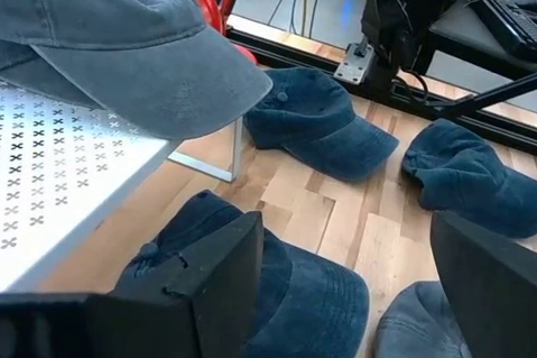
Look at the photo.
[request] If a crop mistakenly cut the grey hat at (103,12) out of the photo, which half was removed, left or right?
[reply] left
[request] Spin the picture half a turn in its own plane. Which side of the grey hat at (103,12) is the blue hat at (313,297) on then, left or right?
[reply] left
